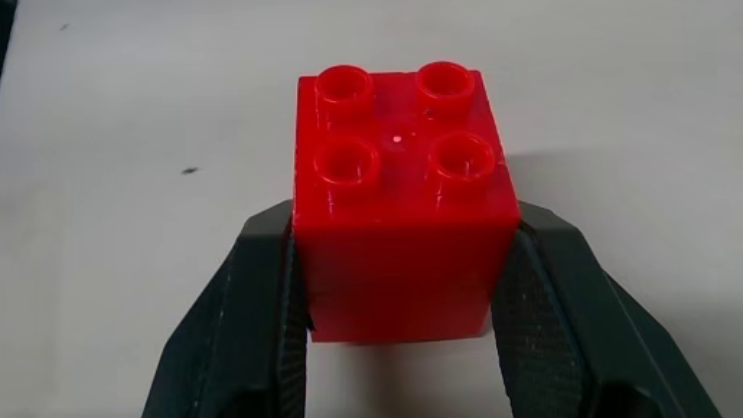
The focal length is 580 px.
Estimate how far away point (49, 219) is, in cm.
13.8
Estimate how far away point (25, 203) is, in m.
0.143
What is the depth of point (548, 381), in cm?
6.7
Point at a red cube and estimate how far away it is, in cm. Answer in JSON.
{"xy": [407, 216], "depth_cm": 7.5}
